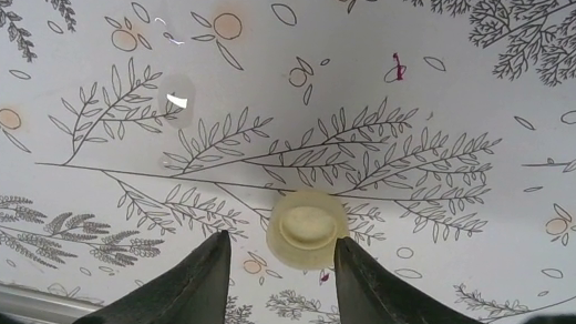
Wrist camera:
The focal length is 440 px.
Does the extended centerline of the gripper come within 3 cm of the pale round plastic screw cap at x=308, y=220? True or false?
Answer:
True
